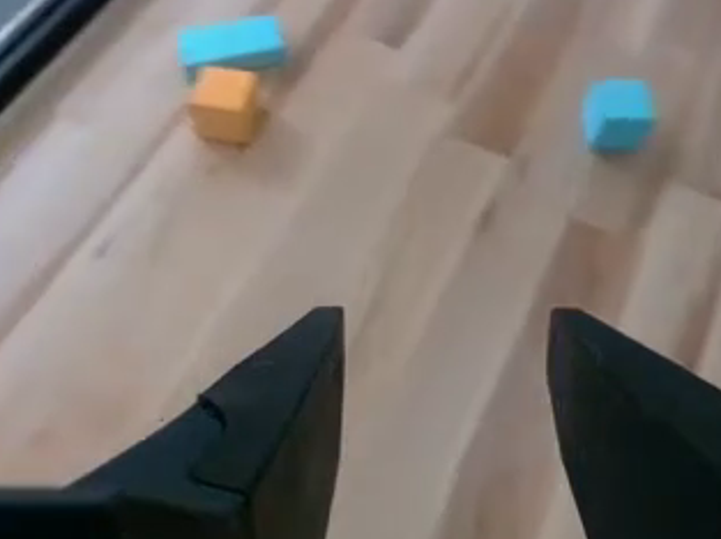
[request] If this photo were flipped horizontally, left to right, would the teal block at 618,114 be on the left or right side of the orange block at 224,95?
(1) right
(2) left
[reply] 2
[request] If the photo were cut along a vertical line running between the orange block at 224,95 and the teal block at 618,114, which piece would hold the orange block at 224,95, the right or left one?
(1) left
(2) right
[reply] 1
